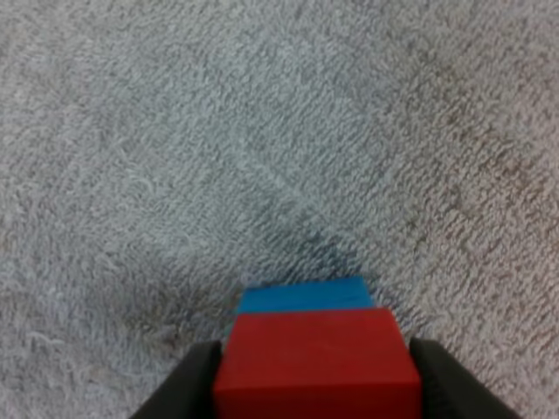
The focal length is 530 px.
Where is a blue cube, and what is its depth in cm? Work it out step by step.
Pixel: (301, 297)
Edge pixels: (241, 297), (368, 292)
Apparent size = √((368 − 241)² + (297 − 292)²) = 127 px
Actual size ≈ 4.0 cm
Depth = focal length × actual size ÷ apparent size = 530 × 4.0 ÷ 127 = 16.7 cm
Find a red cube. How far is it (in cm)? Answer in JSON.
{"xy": [318, 353], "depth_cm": 10.1}
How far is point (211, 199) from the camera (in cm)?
17.4
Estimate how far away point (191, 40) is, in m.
0.169
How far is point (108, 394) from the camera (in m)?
0.180
